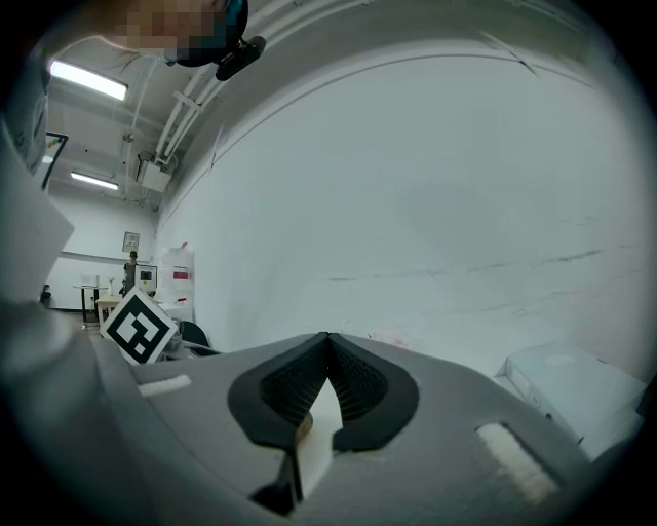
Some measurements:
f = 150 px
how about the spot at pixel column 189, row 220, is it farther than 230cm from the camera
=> No
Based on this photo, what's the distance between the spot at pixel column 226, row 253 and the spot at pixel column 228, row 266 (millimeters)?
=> About 82mm
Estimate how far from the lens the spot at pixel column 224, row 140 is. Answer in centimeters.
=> About 113.6cm
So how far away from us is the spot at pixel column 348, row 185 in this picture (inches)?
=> About 19.2in
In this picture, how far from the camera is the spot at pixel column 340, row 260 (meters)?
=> About 0.478m
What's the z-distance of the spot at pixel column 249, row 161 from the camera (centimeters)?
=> About 77.9cm
